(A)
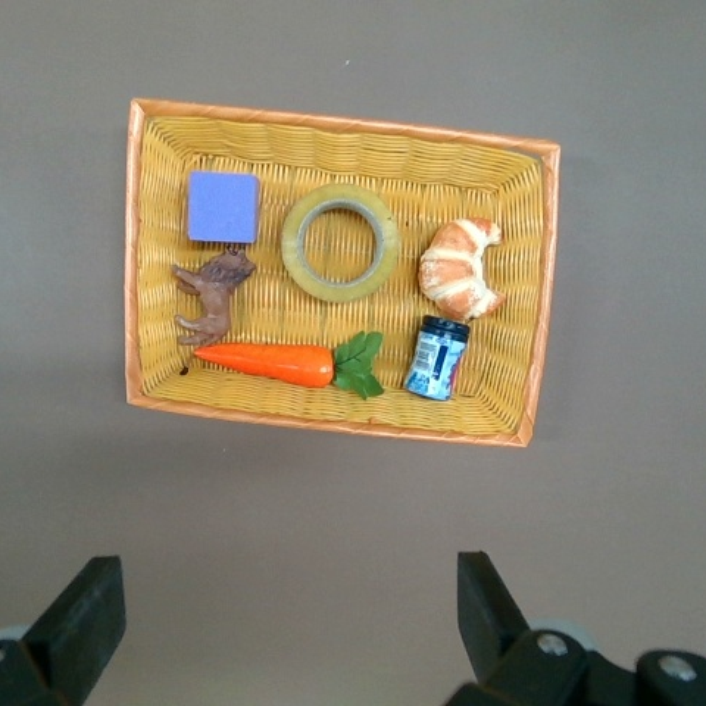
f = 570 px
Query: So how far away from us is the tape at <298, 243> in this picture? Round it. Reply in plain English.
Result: From the lens, the tape at <298, 243> is about 54 cm away.
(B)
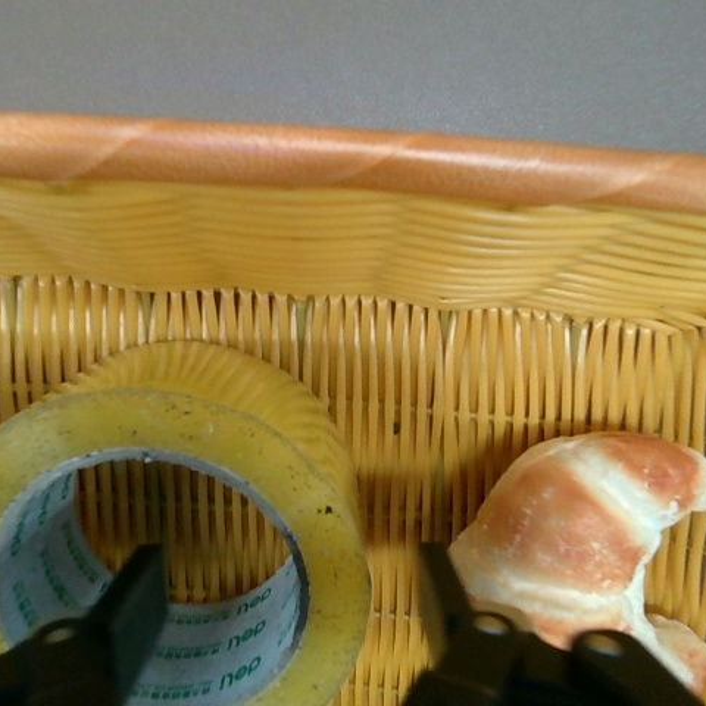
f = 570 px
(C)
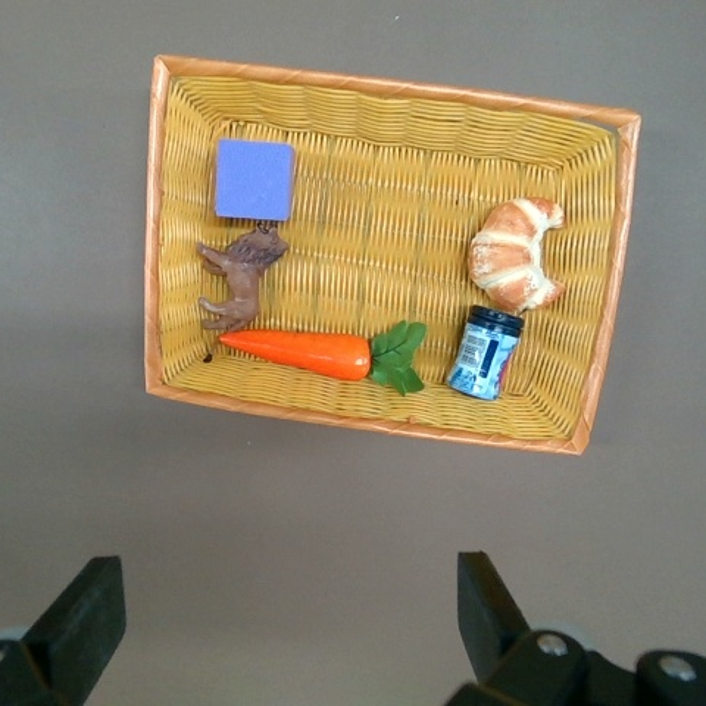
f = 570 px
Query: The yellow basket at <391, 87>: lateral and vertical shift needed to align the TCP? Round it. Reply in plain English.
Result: The sideways and vertical offset from the gripper's axis to the yellow basket at <391, 87> is 6 cm to the right and 24 cm up.
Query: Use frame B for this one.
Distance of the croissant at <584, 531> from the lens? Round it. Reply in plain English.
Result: Relative to the camera, the croissant at <584, 531> sits at a depth of 15 cm.
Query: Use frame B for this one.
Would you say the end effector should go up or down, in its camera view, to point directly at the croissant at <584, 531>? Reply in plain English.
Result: To line up on the croissant at <584, 531>, the camera view shows the gripper should go up.
